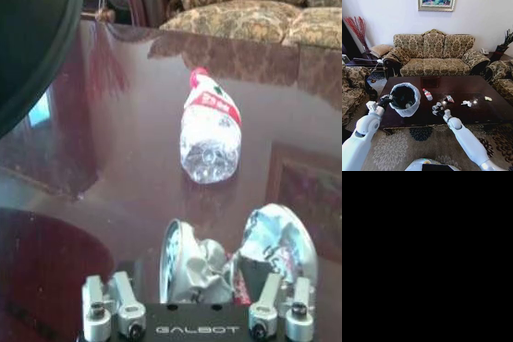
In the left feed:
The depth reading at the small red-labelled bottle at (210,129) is 346 millimetres.
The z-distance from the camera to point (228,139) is 351 millimetres.
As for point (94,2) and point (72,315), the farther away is point (94,2).
